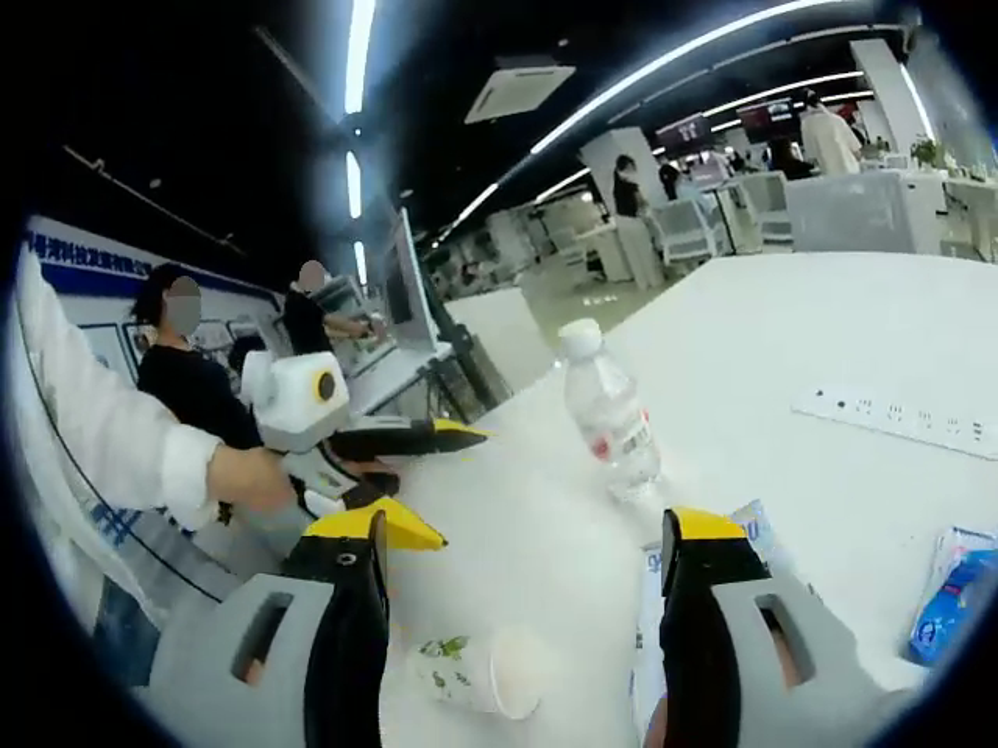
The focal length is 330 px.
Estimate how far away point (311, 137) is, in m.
2.069
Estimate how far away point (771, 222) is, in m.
1.688
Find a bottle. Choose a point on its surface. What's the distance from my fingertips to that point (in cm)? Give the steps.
Where the fingertips would meet: at (543, 498), depth ≈ 12.8 cm
Bottle: at (612, 416), depth ≈ 24.0 cm
Ahead = object depth − fingertip depth = 24.0 − 12.8 = 11.2 cm
Right of the fingertips ≈ 6.1 cm
Down from the fingertips ≈ -1.6 cm
Total distance = √(ahead² + right² + down²) = √(11.2² + 6.1² + (-1.6)²) = 12.9 cm
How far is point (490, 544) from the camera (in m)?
0.307
